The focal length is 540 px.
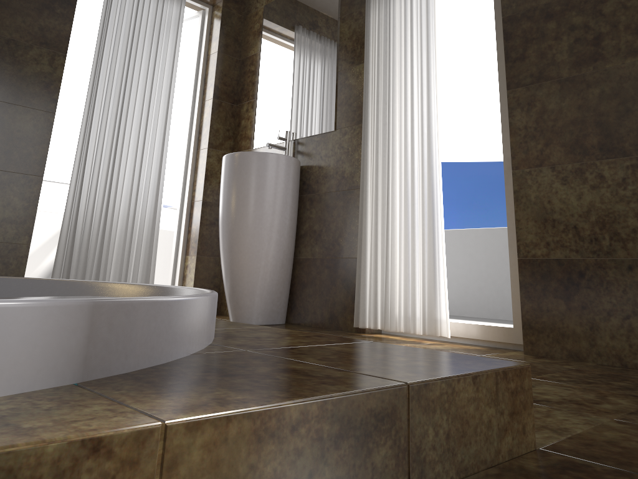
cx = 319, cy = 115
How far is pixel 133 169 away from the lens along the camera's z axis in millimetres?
3219

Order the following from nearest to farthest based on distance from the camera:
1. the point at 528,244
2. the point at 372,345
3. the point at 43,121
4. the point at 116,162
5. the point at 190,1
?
the point at 372,345 < the point at 528,244 < the point at 43,121 < the point at 116,162 < the point at 190,1

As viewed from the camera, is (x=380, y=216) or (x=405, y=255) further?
(x=380, y=216)

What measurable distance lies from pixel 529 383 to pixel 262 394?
1.72ft

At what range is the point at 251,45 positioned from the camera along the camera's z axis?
13.0 ft

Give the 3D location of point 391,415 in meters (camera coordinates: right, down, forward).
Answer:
(0.09, 0.35, 0.64)

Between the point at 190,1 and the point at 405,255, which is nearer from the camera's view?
the point at 405,255

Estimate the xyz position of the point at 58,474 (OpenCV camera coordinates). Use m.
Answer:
(-0.19, 0.26, 0.39)

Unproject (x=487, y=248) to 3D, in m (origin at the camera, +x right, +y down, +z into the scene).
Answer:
(1.57, 1.24, 5.01)

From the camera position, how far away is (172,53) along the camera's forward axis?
356cm

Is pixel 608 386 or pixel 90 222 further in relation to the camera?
pixel 90 222

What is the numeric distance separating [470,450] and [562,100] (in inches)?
68.0

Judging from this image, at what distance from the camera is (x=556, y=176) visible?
83.9 inches

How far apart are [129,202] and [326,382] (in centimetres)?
276

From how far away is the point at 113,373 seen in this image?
64 cm

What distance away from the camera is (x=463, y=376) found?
749mm

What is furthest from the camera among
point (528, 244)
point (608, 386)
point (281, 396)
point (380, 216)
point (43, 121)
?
point (43, 121)

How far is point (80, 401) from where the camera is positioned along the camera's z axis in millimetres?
504

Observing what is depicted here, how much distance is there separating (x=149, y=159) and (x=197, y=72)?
896 mm

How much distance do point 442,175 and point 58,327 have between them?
16787 mm

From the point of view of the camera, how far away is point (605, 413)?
1115 millimetres

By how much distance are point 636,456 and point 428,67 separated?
6.52ft

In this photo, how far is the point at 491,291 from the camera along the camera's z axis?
4883 millimetres
